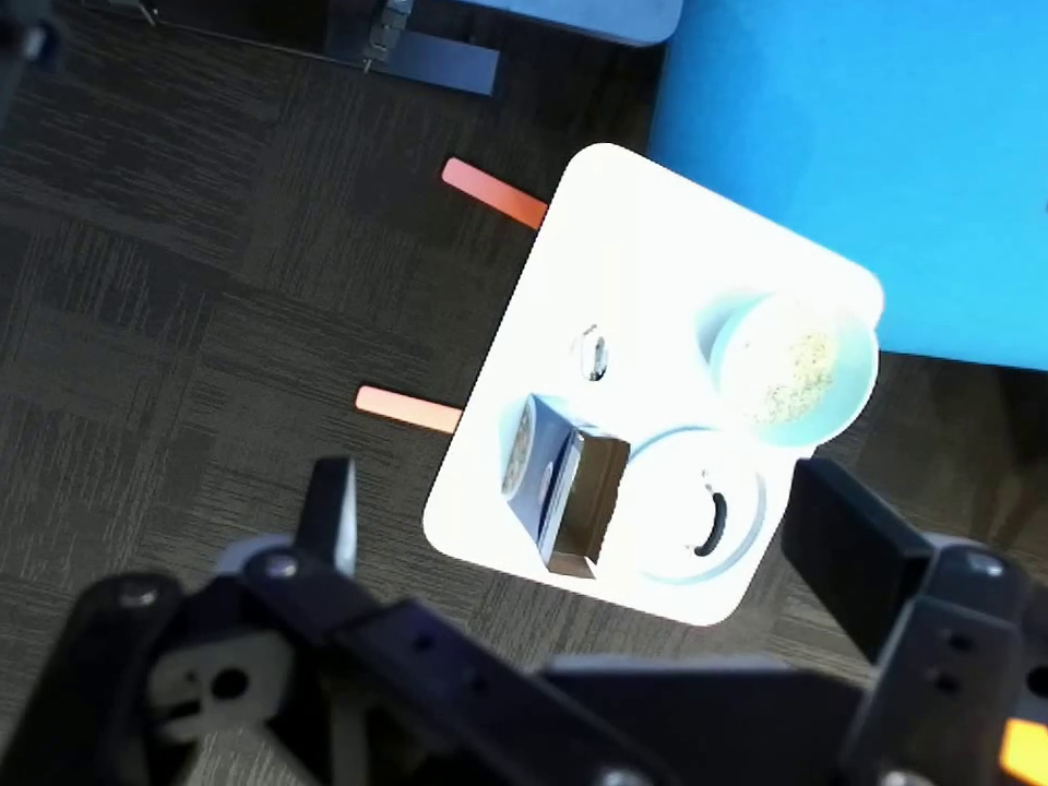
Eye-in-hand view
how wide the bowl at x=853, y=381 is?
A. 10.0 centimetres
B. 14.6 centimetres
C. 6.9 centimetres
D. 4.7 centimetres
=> B. 14.6 centimetres
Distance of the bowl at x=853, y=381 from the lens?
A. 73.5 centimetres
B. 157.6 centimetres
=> A. 73.5 centimetres
